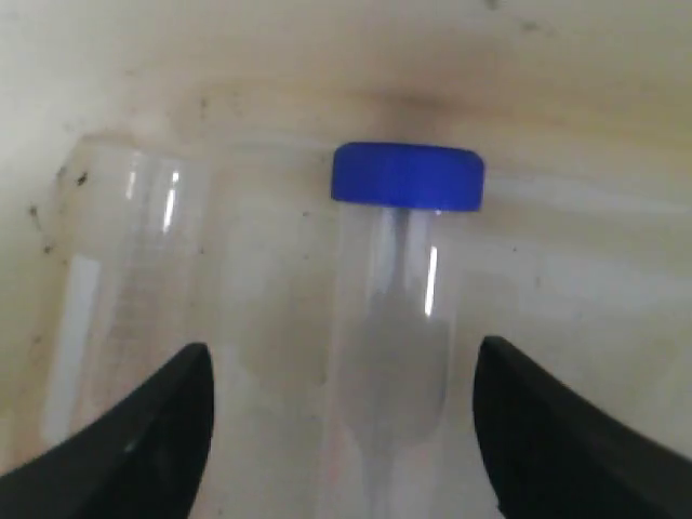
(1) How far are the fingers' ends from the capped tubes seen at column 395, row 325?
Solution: Roughly 28 mm
